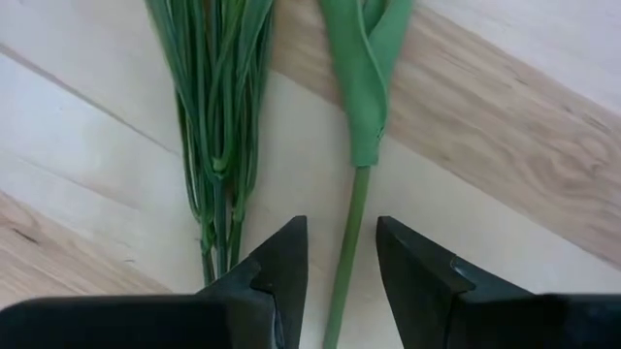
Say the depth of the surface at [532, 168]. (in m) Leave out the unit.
0.112
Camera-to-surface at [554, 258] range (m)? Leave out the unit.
0.113
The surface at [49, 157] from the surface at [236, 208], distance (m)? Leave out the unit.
0.075
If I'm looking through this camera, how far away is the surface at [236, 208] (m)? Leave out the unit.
0.112
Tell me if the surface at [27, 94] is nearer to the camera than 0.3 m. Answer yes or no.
yes
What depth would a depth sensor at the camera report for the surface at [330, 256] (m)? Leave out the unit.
0.115
